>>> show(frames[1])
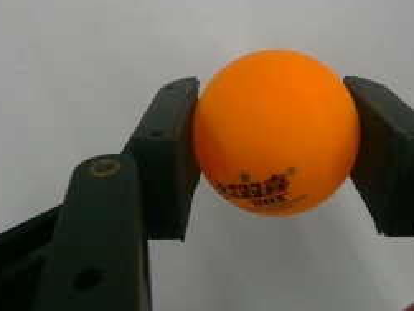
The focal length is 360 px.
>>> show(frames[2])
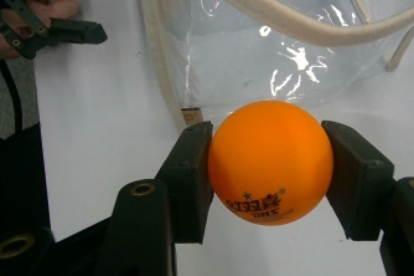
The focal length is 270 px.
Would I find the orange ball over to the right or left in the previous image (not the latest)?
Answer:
right
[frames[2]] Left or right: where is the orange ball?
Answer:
right
